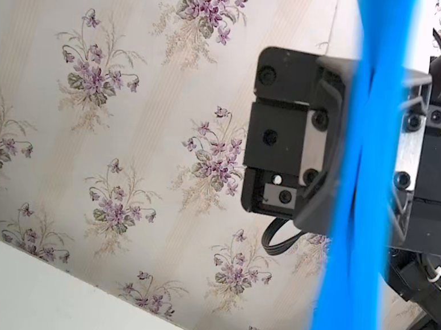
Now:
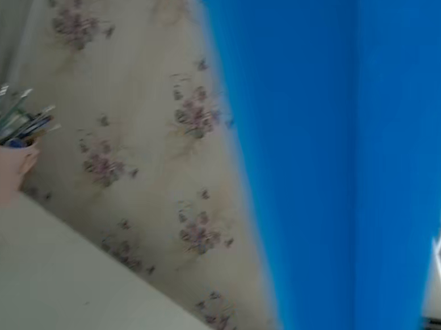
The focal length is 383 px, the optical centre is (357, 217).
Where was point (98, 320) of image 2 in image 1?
[4, 314]
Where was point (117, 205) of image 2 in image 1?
[13, 189]
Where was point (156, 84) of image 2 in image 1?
[40, 45]
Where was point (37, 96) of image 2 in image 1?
out of view
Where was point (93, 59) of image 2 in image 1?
out of view
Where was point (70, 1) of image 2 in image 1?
out of view
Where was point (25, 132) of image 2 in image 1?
out of view
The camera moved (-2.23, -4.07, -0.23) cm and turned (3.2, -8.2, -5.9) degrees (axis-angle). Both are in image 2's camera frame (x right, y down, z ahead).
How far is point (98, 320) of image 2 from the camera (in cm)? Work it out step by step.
Same point in image 1: (4, 314)
Lens distortion: small, but non-square pixels can throw off triangulation
Depth: about 60.5 cm
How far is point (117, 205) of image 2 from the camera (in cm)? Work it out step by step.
Same point in image 1: (13, 189)
Lens distortion: small
With the camera's turn undone = (13, 189) rotated by (-3.2, 8.2, 5.9) degrees = (105, 184)
Parallax in y = 184 - 205 = -21 px
Pixels from centre = 184 - 217 = -33 px
Depth = (focal length * move down - pixels from centre * move ahead) / parallax = (383 * (-4.07) - (-33) * (-0.23)) / (-21) = (-1558.81 - 7.59) / (-21) = -1566.4 / (-21) = 74.6 cm
